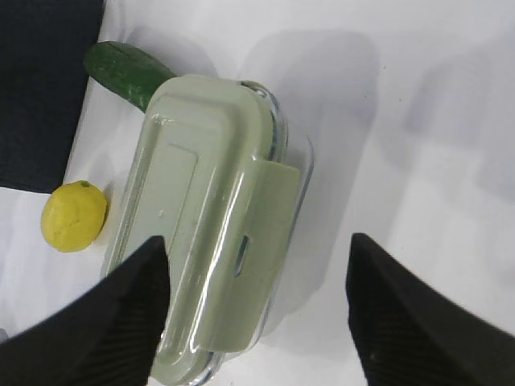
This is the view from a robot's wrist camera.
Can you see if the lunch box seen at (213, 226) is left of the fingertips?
yep
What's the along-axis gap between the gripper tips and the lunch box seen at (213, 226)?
48 mm
